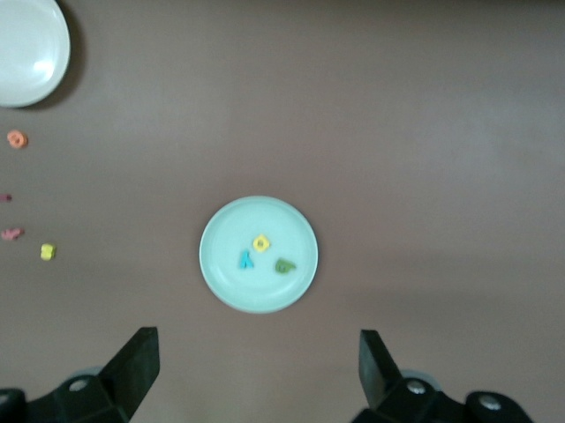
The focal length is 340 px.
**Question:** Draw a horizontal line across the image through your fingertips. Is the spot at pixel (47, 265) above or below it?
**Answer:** above

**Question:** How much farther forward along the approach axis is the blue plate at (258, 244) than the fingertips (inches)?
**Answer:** around 16.7 inches

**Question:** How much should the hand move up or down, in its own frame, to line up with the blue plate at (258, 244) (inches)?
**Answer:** down by 1.7 inches

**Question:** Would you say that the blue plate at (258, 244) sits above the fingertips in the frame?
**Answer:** yep

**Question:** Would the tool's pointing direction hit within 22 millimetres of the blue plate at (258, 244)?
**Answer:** nope

